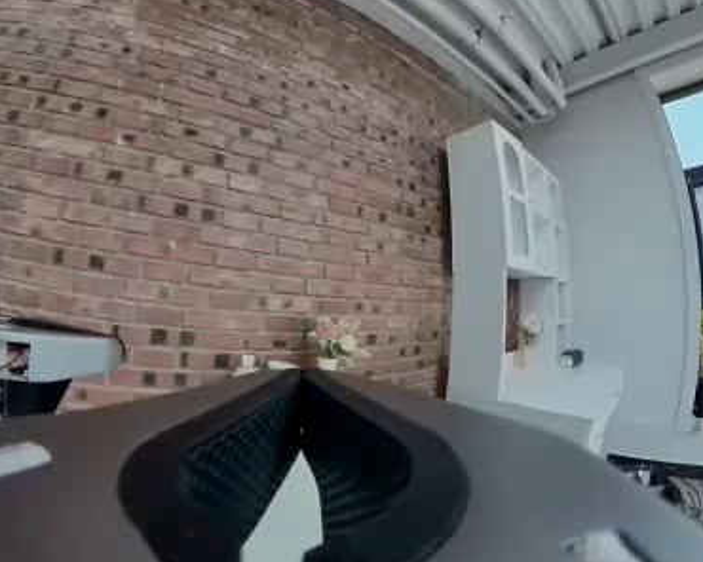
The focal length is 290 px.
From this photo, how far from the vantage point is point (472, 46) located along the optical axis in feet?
4.09

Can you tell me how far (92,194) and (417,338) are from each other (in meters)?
1.24

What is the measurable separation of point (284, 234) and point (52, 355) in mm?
772

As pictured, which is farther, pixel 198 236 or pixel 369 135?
pixel 369 135

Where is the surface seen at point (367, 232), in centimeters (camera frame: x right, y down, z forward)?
(6.2, -18.0, 106.7)

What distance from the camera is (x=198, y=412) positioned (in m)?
0.07

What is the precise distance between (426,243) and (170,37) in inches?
50.41

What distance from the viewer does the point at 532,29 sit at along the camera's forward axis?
1.37 m

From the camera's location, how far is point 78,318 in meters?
0.53

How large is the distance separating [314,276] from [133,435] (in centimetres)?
88.3

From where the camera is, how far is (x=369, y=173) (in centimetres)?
107.8

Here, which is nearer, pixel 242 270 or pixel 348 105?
pixel 242 270

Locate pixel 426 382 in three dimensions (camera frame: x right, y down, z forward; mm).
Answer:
(329, 446, 1260)

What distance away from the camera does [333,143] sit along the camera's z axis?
0.97 meters

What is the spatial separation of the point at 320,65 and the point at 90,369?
4.014 feet

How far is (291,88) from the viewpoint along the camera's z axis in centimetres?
87.0

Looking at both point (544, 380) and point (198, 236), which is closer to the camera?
point (198, 236)

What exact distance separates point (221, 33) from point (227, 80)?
21.3cm

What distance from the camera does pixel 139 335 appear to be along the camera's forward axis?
625 millimetres

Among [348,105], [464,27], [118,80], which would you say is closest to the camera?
[118,80]

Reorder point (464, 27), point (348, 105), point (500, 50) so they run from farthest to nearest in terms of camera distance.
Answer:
1. point (500, 50)
2. point (464, 27)
3. point (348, 105)

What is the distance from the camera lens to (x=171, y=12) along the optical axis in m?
0.58

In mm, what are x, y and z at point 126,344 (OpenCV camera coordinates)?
(-562, 186, 605)
